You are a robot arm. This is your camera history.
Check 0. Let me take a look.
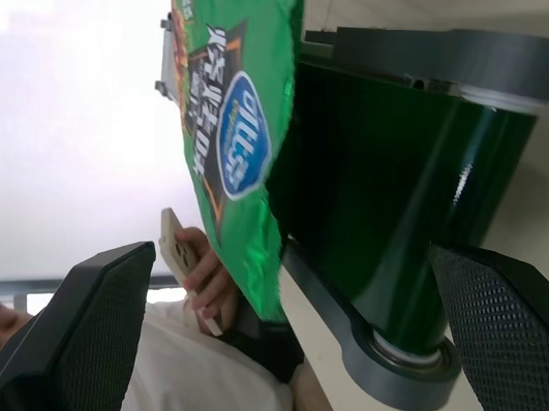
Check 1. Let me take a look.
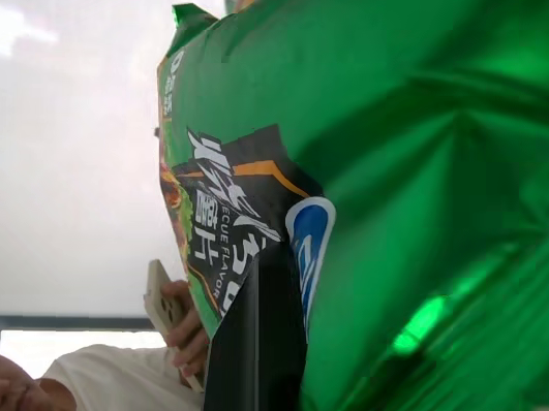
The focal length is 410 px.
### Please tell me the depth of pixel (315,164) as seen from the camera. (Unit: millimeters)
70 mm

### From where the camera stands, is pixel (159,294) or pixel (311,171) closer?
pixel (311,171)

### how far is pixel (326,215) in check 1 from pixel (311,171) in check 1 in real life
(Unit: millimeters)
9 mm

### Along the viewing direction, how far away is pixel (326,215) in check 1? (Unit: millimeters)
68 mm

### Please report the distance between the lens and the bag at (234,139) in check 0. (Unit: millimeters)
145 mm

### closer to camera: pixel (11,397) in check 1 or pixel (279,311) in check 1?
pixel (279,311) in check 1

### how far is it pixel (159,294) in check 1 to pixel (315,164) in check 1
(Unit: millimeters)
412 mm

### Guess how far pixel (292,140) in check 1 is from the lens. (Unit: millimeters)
74 mm

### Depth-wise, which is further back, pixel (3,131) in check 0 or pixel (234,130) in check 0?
pixel (3,131) in check 0

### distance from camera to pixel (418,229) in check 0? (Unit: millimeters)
109 mm

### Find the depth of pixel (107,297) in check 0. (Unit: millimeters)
72 mm

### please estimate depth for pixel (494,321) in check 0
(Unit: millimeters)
76 mm

